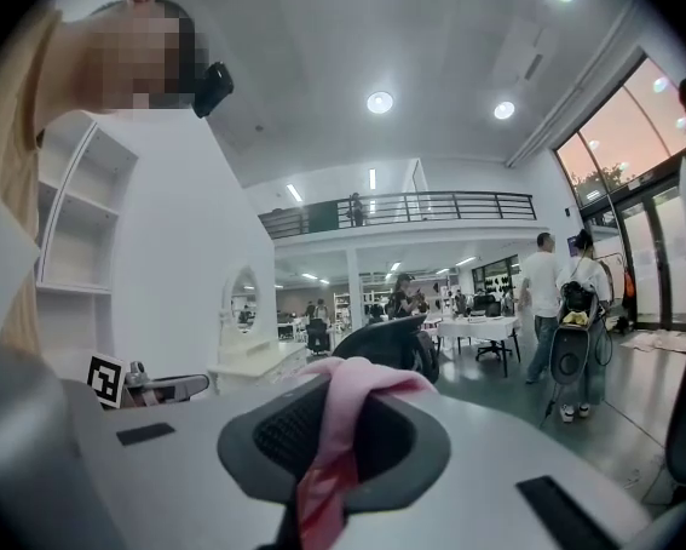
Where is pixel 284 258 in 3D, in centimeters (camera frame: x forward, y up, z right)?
(468.1, 43.8, -152.5)

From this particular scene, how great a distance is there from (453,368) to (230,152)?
811.7 centimetres

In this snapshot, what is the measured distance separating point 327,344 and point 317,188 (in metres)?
6.201

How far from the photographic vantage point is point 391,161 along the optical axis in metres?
5.936

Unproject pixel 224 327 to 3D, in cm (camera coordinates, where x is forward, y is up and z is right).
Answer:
(135.4, -43.9, -100.8)

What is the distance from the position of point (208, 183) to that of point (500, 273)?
9.708m

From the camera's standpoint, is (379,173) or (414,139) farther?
(379,173)

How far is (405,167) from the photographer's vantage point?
620.4 cm

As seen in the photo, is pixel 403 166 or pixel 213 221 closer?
pixel 213 221

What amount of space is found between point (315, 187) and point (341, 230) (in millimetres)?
4186

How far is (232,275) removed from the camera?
1530 mm

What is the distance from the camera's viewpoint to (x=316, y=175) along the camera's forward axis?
661.4cm

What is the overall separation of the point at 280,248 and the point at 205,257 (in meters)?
3.455

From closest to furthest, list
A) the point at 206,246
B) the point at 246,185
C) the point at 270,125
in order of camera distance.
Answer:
1. the point at 206,246
2. the point at 270,125
3. the point at 246,185

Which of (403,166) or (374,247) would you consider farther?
(403,166)

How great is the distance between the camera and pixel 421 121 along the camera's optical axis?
13.898ft

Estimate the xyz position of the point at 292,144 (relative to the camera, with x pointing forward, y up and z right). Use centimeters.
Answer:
(488.0, 399.7, -152.7)

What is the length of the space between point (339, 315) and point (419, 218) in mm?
5774

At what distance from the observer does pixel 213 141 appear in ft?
4.281

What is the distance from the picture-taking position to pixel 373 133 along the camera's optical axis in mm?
4670

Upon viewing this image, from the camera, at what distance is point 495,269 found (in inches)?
273.60

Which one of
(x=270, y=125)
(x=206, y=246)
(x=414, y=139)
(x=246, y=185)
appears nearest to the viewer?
(x=206, y=246)

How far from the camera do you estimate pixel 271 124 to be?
4137 mm
